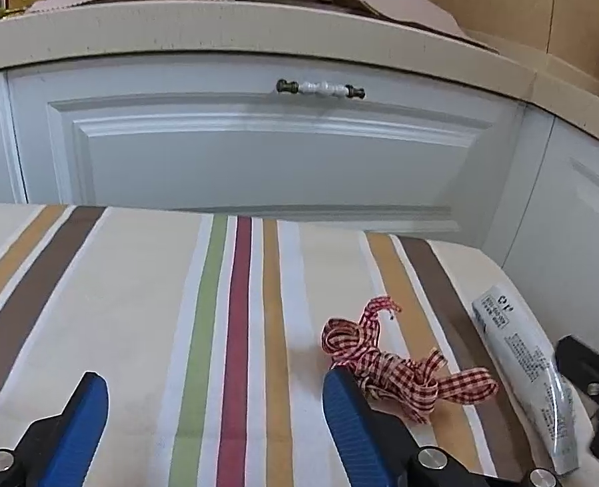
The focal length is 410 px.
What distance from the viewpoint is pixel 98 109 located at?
0.436m

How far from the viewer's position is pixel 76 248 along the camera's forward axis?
27.1 cm

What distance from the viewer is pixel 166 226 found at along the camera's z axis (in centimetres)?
31.4

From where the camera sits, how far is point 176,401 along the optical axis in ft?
0.588

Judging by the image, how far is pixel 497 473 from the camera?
16.8 centimetres

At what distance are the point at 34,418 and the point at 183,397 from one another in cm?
7.5

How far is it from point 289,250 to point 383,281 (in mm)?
75

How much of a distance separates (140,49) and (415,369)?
420mm

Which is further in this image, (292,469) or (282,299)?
(282,299)

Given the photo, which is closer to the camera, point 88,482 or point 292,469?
point 88,482

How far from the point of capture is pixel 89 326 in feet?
0.683

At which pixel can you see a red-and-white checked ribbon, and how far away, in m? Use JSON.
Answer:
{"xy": [402, 372], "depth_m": 0.186}

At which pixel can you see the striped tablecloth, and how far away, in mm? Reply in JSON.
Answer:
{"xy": [9, 329], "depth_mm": 192}

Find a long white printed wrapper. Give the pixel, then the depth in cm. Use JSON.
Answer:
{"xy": [529, 362], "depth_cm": 20.8}

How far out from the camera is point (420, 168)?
633mm

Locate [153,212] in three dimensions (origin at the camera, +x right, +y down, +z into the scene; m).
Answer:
(-0.123, -0.028, 0.332)

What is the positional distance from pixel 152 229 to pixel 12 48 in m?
0.294

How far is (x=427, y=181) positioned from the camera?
654 mm

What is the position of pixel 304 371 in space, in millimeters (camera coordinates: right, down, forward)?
(4, 67, 210)

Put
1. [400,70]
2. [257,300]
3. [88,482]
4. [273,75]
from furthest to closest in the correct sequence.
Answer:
[400,70] > [273,75] > [257,300] > [88,482]
